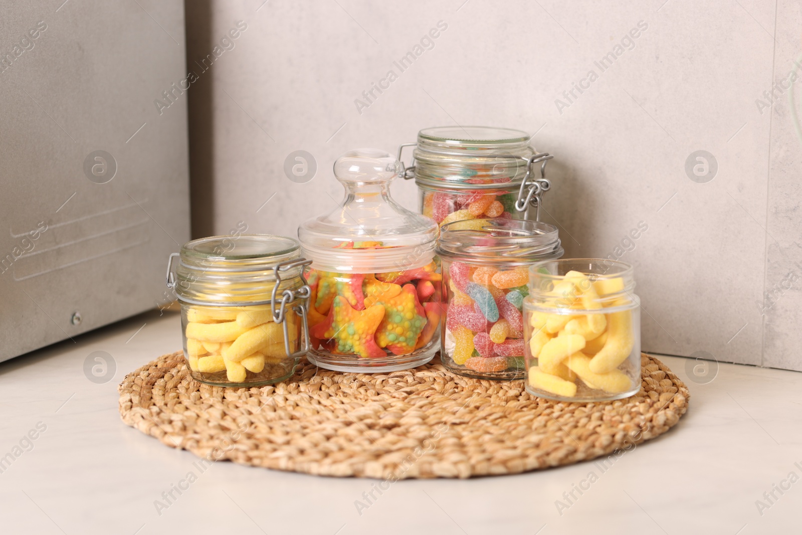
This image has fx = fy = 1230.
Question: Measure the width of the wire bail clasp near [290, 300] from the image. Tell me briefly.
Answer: Best guess: 2.5 cm.

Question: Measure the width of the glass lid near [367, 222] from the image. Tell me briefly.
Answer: Best guess: 9.2 cm.

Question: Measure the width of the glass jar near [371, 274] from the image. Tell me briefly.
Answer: Best guess: 9.0 cm.

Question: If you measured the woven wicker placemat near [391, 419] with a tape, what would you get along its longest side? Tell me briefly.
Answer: Roughly 34.5 cm at its longest.

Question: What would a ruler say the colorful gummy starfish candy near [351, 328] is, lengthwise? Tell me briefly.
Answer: Roughly 4.9 cm.

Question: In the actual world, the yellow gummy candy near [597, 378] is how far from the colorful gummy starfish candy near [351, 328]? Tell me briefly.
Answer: It comes to 17.3 cm.

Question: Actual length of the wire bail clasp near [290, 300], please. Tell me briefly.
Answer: I'd guess 6.4 cm.

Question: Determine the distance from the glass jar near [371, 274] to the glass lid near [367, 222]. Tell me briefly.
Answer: About 4.1 cm.

